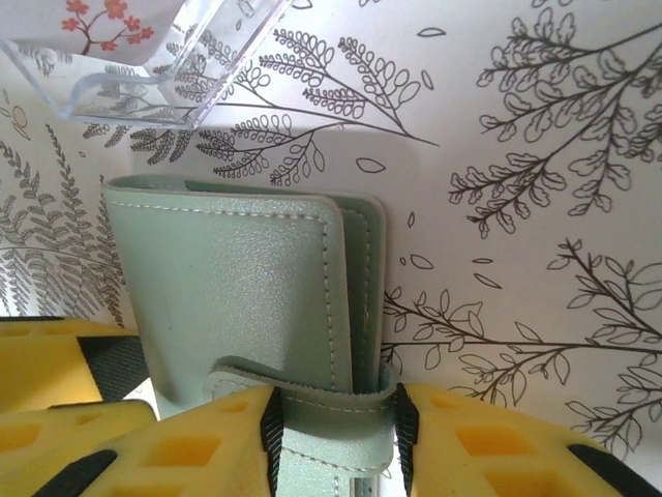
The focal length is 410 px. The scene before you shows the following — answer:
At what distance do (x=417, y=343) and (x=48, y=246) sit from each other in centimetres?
15.1

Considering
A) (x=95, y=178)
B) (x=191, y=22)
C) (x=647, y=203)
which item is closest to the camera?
(x=647, y=203)

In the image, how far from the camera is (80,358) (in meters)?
0.135

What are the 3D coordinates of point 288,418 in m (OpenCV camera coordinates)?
(-0.011, 0.040, 0.094)

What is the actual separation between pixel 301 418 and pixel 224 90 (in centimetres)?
8.0

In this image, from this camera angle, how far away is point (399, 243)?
0.293 feet

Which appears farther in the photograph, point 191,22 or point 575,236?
point 191,22

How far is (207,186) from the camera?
0.109m

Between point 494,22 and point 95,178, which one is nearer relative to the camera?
point 494,22

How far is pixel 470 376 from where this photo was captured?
91mm

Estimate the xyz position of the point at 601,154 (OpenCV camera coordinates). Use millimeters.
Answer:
(45, -16, 67)

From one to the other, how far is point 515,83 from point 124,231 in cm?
9.2

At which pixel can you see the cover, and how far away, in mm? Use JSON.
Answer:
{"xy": [239, 281], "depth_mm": 87}

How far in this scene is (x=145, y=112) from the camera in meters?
0.112

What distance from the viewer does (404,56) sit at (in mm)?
76

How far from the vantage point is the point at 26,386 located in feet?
0.423

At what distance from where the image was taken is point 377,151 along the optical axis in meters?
0.085

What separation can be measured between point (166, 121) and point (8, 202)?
0.104 metres
